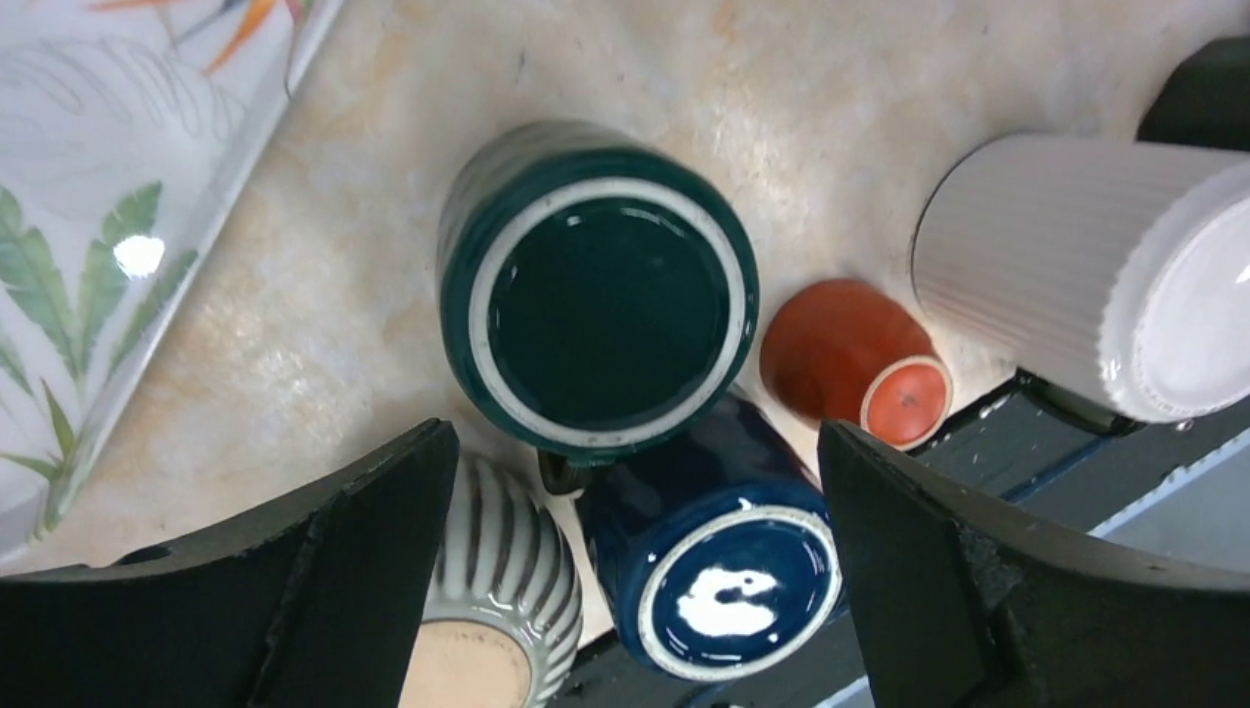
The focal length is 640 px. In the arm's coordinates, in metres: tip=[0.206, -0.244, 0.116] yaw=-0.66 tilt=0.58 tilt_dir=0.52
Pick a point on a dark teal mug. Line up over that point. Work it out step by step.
Dark teal mug: pixel (600, 280)
Going straight down, the gripper lands at: (619, 407)
Gap right in the picture ≈ -0.004 m
Gap up in the picture ≈ 0.033 m
Picture right, in the arm's axes = (cos(yaw), sin(yaw)) = (cos(-0.66), sin(-0.66)) = (0.790, -0.613)
Picture up, in the arm's axes = (-sin(yaw), cos(yaw)) = (0.613, 0.790)
Move = gap right × picture right + gap up × picture up = -0.004 × (0.790, -0.613) + 0.033 × (0.613, 0.790) = (0.017, 0.029) m
Goal = tip + move = (0.206, -0.244) + (0.017, 0.029) = (0.223, -0.215) m
Distance to move = √(0.017² + 0.029²) = 0.034 m
Lined up before moving (within 0.02 m)? 0.034 ≥ 0.02, so no
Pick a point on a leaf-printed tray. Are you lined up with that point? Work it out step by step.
Leaf-printed tray: pixel (145, 81)
Going straight down, the gripper lands at: (619, 407)
Gap right in the picture ≈ -0.122 m
Gap up in the picture ≈ 0.082 m
Picture right, in the arm's axes = (cos(yaw), sin(yaw)) = (cos(-0.66), sin(-0.66)) = (0.790, -0.613)
Picture up, in the arm's axes = (-sin(yaw), cos(yaw)) = (0.613, 0.790)
Move = gap right × picture right + gap up × picture up = -0.122 × (0.790, -0.613) + 0.082 × (0.613, 0.790) = (-0.046, 0.140) m
Goal = tip + move = (0.206, -0.244) + (-0.046, 0.140) = (0.160, -0.104) m
Distance to move = √((-0.046)² + 0.140²) = 0.147 m
Lined up (within 0.02 m)? 0.147 ≥ 0.02, so no
